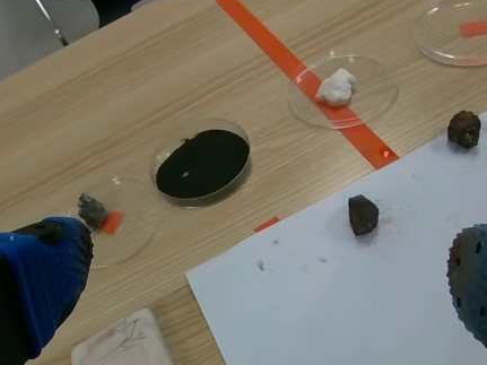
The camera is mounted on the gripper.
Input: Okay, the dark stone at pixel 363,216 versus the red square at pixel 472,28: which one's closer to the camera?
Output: Of the dark stone at pixel 363,216 and the red square at pixel 472,28, the one in front from the camera's view is the dark stone.
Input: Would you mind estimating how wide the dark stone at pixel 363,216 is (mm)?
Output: The real width of the dark stone at pixel 363,216 is roughly 20 mm.
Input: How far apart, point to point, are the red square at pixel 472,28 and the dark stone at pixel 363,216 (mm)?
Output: The segment joining the red square at pixel 472,28 and the dark stone at pixel 363,216 has a length of 229 mm.
